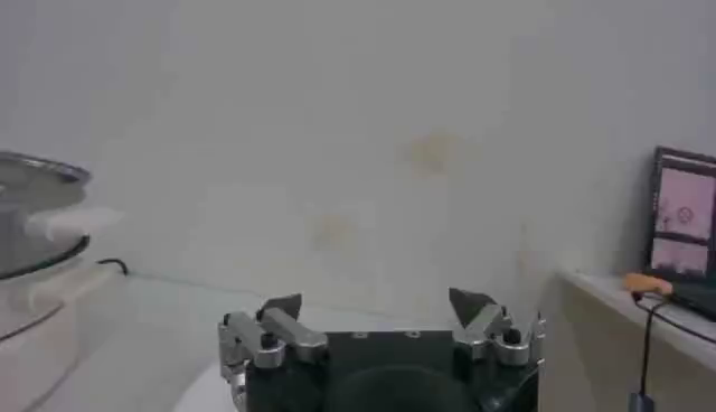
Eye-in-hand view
Roughly how much farther back than the surface at <69, 199> is the surface at <430, 309> (metres)?

0.355

I'm wondering how far the surface at <69, 199> is from the surface at <646, 195>. I need it in metres.

0.863

camera to the surface at <510, 129> distance pls
I need it in metres.

0.635

Where along the depth axis is the surface at <162, 134>, counting from the camera (metres)?

0.635

Work out how far the surface at <526, 268> is from the camera's viewpoint. I need it in metres.

0.683

Camera-to-surface at <646, 195> range (metres)?

0.664

Quick one: depth of the surface at <367, 158> (metres)?

0.642

